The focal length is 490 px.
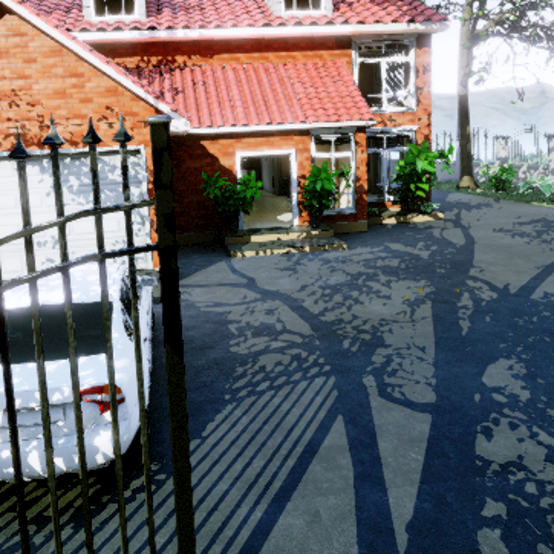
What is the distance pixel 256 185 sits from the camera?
12.7 m

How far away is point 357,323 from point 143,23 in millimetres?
11510

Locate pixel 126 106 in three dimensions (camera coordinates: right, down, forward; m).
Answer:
(-2.99, -3.40, 9.01)

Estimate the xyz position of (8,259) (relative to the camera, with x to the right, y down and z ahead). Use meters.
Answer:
(-5.45, -0.37, 9.36)

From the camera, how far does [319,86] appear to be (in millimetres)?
14566

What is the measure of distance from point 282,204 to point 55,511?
1732 centimetres

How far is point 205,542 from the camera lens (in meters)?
3.80

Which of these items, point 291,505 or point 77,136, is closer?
point 291,505

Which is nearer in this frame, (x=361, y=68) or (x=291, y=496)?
(x=291, y=496)

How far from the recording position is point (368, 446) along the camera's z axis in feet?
16.2

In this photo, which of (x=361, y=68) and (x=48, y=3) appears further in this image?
(x=361, y=68)

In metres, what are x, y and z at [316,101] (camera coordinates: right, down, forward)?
(1.12, -5.23, 14.06)

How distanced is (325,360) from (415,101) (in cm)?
1279

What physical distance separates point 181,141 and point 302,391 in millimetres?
9303

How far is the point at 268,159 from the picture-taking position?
23.8m

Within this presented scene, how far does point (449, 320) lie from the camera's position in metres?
7.99

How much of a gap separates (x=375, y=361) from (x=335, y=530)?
9.47 feet

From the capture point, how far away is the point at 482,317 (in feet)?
26.6

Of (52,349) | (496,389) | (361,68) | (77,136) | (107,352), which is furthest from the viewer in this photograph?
(361,68)

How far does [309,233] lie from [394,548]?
10.3m

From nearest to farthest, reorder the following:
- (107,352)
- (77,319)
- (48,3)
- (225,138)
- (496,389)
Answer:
(107,352) → (496,389) → (77,319) → (225,138) → (48,3)

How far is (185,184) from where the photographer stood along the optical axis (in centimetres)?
1347

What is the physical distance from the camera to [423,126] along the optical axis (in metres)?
16.9
